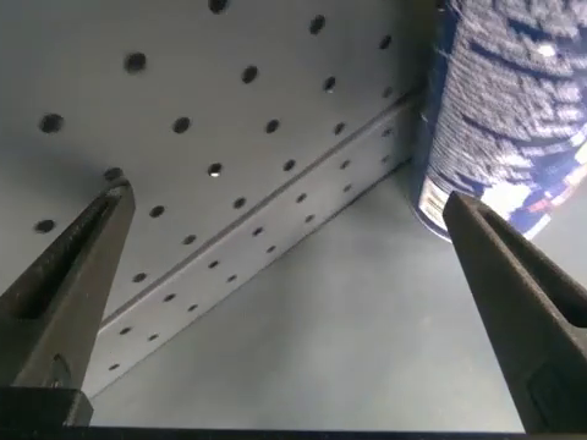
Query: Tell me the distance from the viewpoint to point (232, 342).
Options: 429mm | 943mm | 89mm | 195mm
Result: 195mm
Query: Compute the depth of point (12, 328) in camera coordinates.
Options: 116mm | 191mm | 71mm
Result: 71mm
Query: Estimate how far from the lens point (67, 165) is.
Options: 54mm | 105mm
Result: 105mm
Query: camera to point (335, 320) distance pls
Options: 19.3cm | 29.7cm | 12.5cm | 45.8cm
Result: 19.3cm
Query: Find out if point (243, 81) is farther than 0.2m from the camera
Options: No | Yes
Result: No
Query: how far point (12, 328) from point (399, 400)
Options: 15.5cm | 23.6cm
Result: 15.5cm
